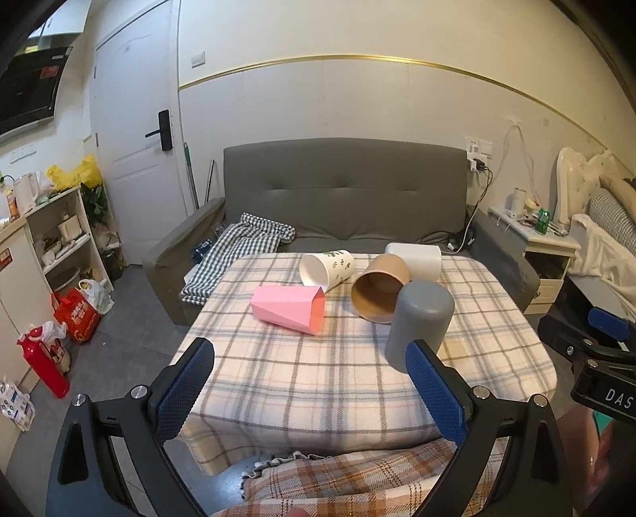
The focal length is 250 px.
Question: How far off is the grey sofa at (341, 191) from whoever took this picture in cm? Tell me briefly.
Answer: Close to 101.7 centimetres.

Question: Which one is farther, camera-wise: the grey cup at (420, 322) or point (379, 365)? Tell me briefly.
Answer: Farther: point (379, 365)

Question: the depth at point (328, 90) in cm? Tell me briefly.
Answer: Around 89.2 centimetres.

